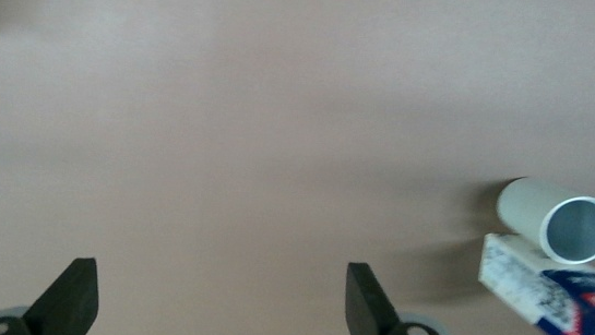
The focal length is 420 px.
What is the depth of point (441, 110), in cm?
56.2
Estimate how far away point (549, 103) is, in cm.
56.1
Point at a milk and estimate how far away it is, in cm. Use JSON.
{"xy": [542, 291], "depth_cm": 48.5}
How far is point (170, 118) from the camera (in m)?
0.56
